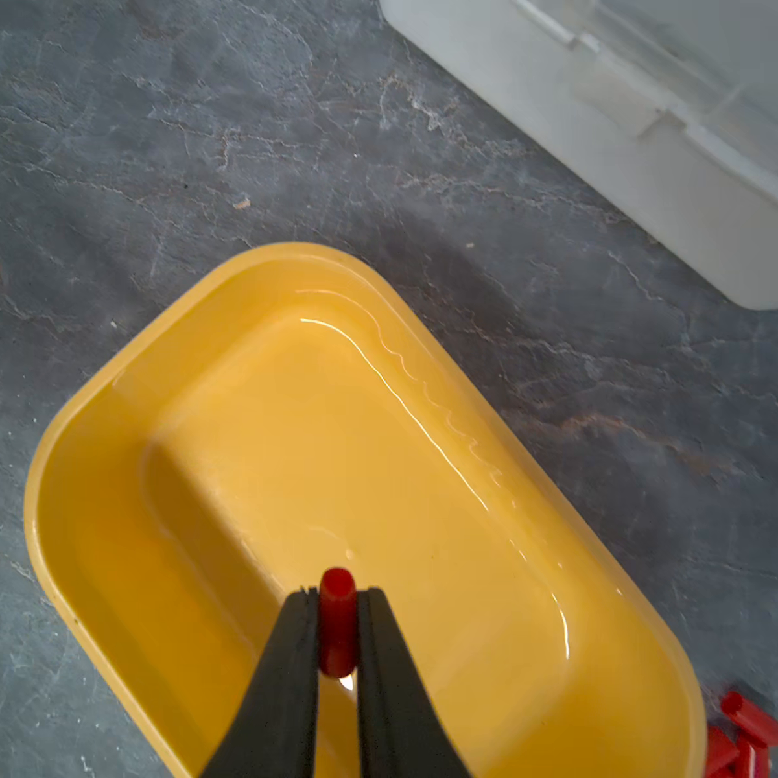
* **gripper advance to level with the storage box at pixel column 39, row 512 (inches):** 2.4
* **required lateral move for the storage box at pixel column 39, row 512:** left
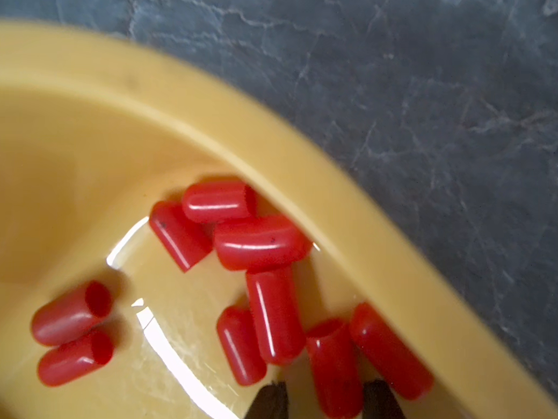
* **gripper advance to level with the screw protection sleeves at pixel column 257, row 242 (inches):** 0.4
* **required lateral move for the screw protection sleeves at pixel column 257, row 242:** left
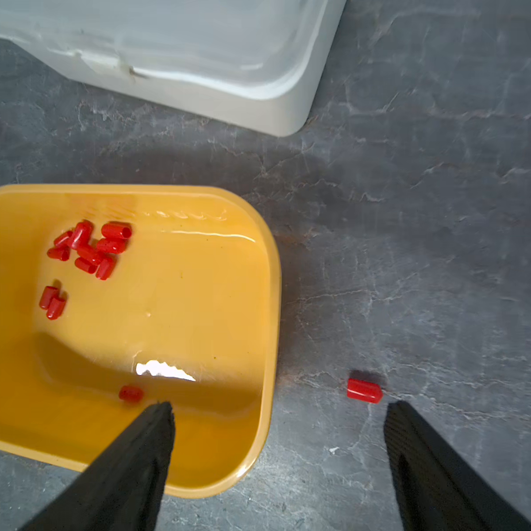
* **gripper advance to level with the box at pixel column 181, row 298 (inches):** 5.5
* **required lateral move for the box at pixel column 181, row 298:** left
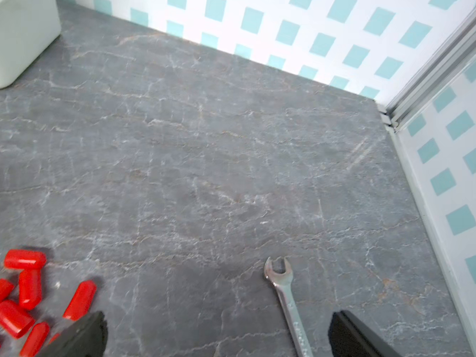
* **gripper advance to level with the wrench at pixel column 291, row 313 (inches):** 2.8
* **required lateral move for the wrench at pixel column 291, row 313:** right
